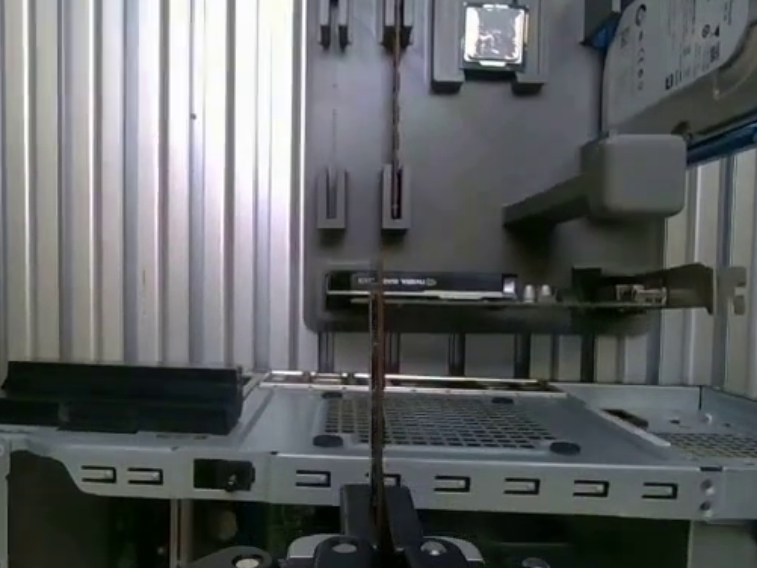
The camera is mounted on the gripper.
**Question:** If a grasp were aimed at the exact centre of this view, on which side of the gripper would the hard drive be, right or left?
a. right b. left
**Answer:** a.

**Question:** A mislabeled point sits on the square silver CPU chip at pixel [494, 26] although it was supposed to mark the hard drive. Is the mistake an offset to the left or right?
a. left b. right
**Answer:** a.

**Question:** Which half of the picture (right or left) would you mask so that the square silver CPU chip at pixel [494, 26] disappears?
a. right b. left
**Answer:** a.

